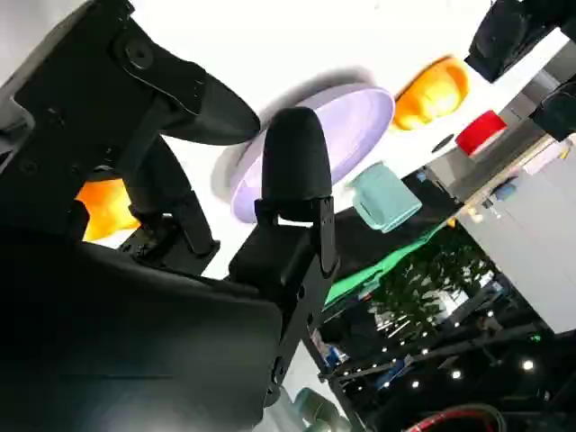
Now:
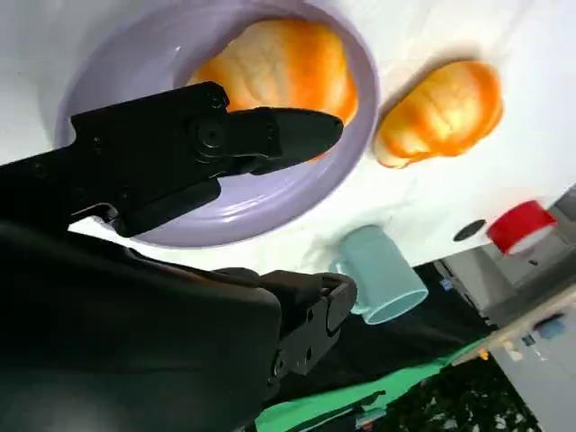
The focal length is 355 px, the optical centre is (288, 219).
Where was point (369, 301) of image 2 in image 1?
[384, 220]
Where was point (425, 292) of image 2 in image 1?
[419, 205]
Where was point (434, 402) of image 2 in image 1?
[412, 268]
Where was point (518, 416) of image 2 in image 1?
[480, 263]
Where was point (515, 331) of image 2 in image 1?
[476, 198]
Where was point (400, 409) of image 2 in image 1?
[386, 279]
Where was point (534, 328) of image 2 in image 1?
[491, 193]
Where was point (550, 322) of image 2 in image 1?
[504, 185]
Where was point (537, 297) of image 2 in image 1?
[494, 167]
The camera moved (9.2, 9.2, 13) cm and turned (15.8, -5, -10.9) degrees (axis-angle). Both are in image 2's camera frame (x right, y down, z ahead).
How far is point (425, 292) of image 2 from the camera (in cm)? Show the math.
In image 1: (419, 205)
Lens distortion: small
Corrected for the turn = (419, 205) rotated by (-15.8, 5, 10.9) degrees = (452, 336)
Disparity in y = 336 - 292 = 44 px
Pixels from centre = 336 - 219 = 117 px
Depth = (focal length · move down - pixels from centre · move ahead) / disparity = (355 · 9.2 - 117 · 13) / 44 = (3266 - 1521) / 44 = 1745 / 44 = 39.7 cm
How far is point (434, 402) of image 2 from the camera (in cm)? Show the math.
In image 1: (412, 268)
Lens distortion: small
Corrected for the turn = (412, 268) rotated by (-15.8, 5, 10.9) degrees = (438, 408)
Disparity in y = 408 - 402 = 6 px, too small to triangulate
Estimated depth ≈ 318.9 cm
